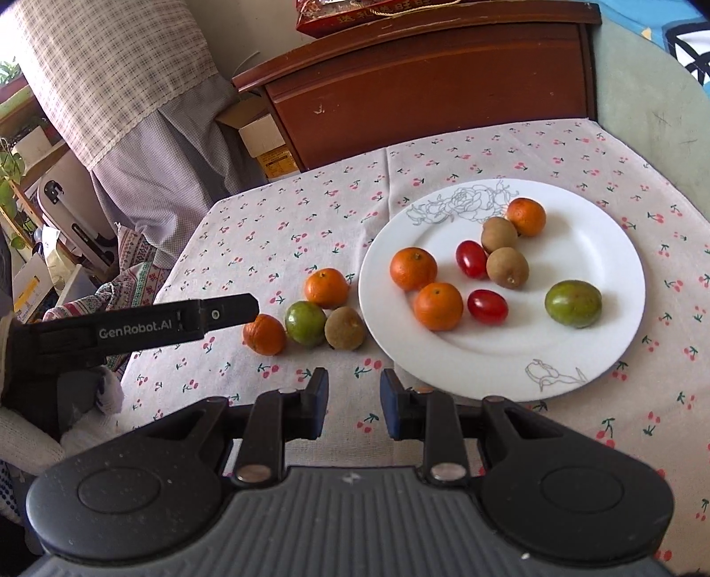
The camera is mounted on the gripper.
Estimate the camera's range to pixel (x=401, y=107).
37.4 cm
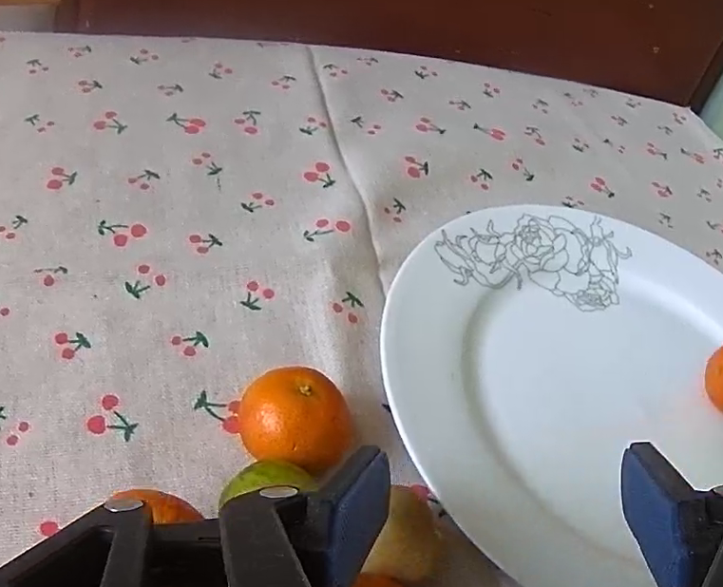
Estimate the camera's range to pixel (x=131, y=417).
20.4 cm
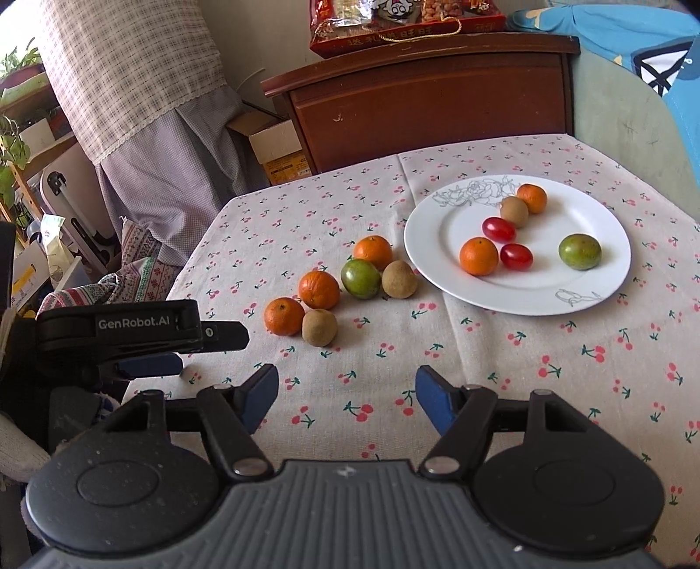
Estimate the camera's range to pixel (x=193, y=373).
24.9 cm
